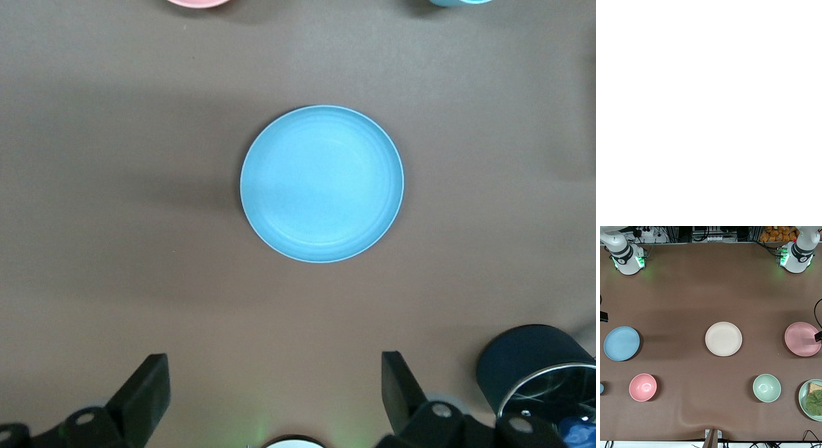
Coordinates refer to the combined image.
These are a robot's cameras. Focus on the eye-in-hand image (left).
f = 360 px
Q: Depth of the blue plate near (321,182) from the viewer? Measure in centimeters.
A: about 45.4 centimeters
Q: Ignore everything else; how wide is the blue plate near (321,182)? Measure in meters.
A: about 0.203 meters
